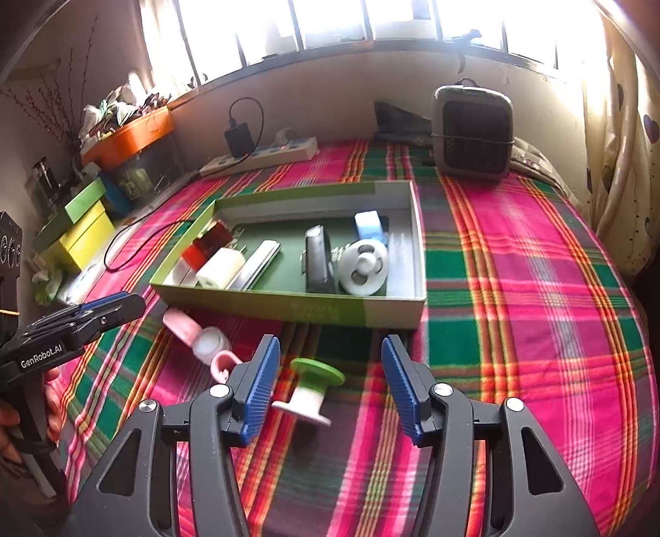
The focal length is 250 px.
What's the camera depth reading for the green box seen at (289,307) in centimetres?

Roughly 17.4 cm.

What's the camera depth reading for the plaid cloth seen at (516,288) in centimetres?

Roughly 16.9 cm.

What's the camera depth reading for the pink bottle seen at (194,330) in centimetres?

Roughly 17.3 cm.

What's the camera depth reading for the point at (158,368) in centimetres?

Roughly 17.6 cm.

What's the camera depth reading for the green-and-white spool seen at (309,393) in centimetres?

Roughly 12.8 cm.

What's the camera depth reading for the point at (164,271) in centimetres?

Roughly 22.1 cm.

